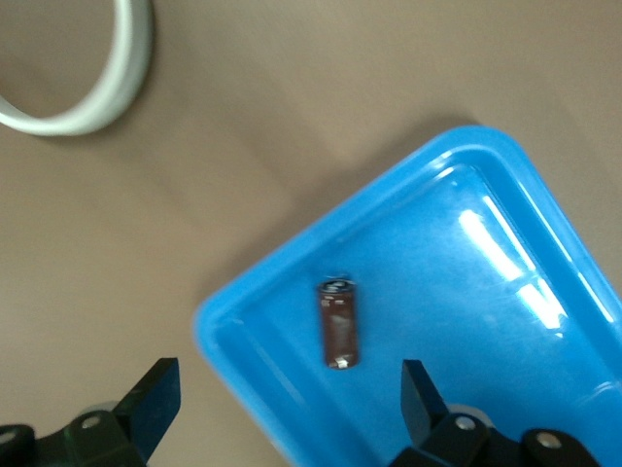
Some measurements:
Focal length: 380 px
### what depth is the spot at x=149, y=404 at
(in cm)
about 12.3 cm

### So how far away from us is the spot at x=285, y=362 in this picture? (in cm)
about 31.0 cm

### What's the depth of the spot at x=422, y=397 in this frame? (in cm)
about 12.0 cm

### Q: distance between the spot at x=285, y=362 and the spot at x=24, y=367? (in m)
about 0.262 m

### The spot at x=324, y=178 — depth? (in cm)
about 27.1 cm

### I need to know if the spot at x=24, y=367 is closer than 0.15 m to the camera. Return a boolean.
false

